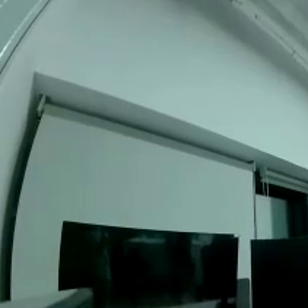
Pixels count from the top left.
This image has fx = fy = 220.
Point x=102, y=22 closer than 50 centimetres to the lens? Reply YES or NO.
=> NO
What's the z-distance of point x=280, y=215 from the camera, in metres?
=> 1.785
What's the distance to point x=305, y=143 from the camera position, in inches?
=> 60.8
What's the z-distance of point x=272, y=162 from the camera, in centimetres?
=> 139.4
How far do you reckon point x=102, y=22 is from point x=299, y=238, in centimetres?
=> 135.5
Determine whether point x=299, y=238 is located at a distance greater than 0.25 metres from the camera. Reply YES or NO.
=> YES
